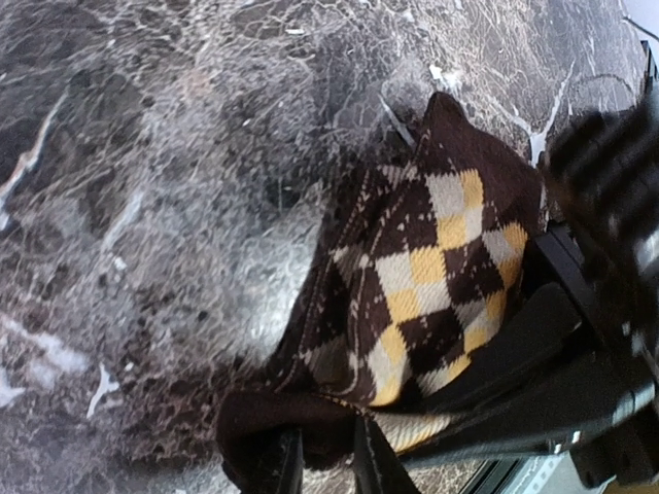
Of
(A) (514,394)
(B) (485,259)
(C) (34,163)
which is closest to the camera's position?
(C) (34,163)

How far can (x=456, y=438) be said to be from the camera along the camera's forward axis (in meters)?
0.091

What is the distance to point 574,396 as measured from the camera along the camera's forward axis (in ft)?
0.246

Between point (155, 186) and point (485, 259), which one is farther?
point (485, 259)

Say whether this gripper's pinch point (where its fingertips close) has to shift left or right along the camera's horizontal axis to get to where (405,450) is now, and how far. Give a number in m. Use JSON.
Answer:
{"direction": "right", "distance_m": 0.024}

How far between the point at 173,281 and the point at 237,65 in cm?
6.3

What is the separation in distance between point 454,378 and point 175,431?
89 mm

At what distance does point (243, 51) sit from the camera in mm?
89

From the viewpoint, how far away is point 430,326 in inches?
4.29

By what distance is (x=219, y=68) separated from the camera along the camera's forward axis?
0.286 ft

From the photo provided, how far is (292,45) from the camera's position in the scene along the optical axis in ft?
0.313

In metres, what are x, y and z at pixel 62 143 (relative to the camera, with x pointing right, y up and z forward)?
(-0.066, 0.027, 0.071)

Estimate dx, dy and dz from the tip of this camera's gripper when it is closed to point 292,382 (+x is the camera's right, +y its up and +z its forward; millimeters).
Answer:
(-11, 13, 10)

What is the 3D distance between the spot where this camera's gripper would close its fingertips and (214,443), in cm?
3.6

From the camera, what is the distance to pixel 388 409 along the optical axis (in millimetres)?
103

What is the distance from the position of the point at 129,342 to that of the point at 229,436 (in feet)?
0.119

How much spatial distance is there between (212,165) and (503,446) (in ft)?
0.380

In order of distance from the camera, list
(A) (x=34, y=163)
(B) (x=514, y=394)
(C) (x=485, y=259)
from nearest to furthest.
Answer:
(A) (x=34, y=163), (B) (x=514, y=394), (C) (x=485, y=259)

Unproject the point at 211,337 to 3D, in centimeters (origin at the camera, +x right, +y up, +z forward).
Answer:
(-3.0, -2.5, 9.3)

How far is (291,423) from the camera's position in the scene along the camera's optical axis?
83 mm

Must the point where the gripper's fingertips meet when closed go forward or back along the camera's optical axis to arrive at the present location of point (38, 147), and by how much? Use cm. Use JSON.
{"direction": "back", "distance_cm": 2.4}

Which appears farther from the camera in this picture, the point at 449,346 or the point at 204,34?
the point at 449,346

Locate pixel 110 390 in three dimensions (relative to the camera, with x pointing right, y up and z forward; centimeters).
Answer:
(-5.8, -4.0, 8.1)

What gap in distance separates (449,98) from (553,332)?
3.48 inches

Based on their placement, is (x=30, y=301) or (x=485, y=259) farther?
(x=485, y=259)

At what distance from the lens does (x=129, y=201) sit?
0.266ft

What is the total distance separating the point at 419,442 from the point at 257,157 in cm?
9.7
